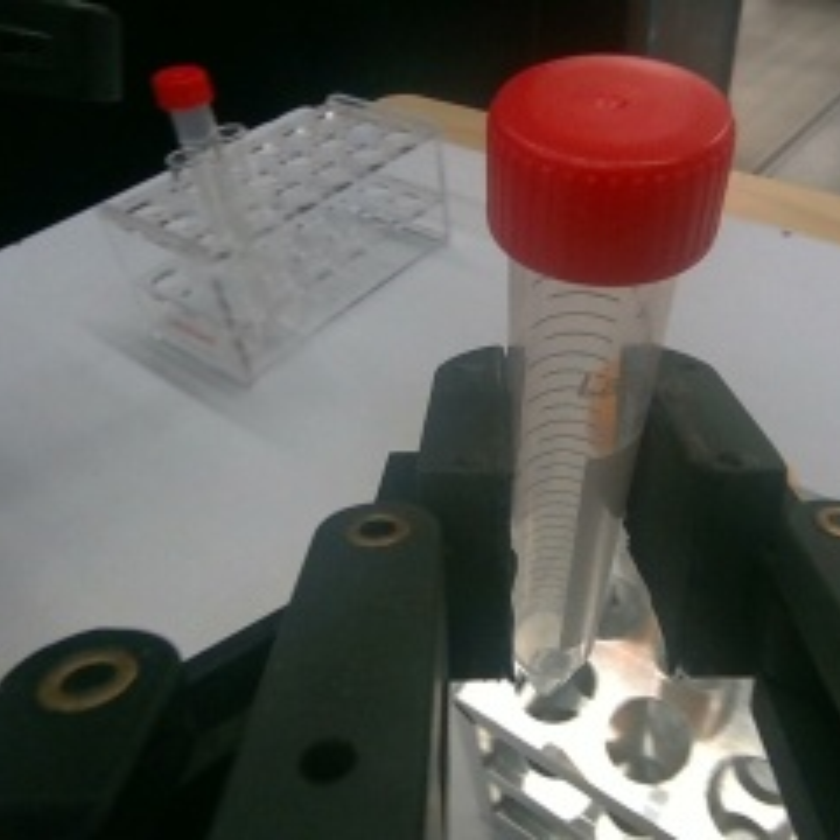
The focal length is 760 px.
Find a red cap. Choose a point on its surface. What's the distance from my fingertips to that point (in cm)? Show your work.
Where the fingertips would meet: at (573, 478), depth: about 11.2 cm
Red cap: at (610, 124), depth: about 6.2 cm
Forward = object depth - fingertip depth = 6.2 - 11.2 = -5.0 cm
Right of the fingertips: about -0.1 cm
Down from the fingertips: about -3.3 cm
Total distance = sqrt(forward^2 + right^2 + down^2) = sqrt((-5.0)^2 + (-0.1)^2 + (-3.3)^2) = 6.0 cm
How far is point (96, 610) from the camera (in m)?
0.275
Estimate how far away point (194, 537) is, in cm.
29.7
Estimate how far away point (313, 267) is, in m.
0.378
